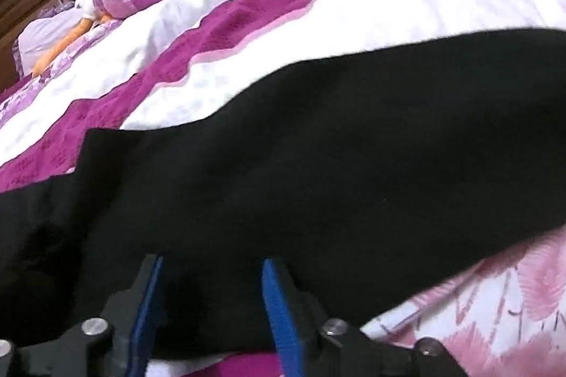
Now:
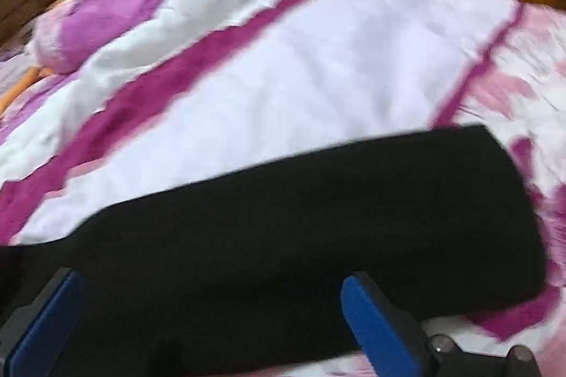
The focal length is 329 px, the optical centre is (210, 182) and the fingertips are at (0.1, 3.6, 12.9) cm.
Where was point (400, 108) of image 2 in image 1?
[553, 18]
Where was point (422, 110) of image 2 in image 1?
out of view
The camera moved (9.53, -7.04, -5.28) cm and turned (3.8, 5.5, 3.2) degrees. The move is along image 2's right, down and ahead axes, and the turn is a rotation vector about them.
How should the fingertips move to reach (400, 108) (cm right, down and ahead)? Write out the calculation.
Match in image 1: (553, 18)
Lens distortion: too large to triangulate
Depth by eye: about 19.0 cm
Right of the camera: about 12.8 cm
Down from the camera: about -5.0 cm
Offset = (right, down, depth) - fingertips = (12.8, -5.0, 19.0) - (0.1, 3.6, 12.9) = (12.7, -8.6, 6.1) cm
Would closing now pinch that exact spot? no
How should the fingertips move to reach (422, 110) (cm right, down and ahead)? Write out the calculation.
Match in image 1: out of view, so can't triangulate
Depth by eye: about 18.0 cm
Right of the camera: about 14.0 cm
Down from the camera: about -4.7 cm
Offset = (right, down, depth) - fingertips = (14.0, -4.7, 18.0) - (0.1, 3.6, 12.9) = (13.9, -8.3, 5.1) cm
Would closing now pinch that exact spot? no
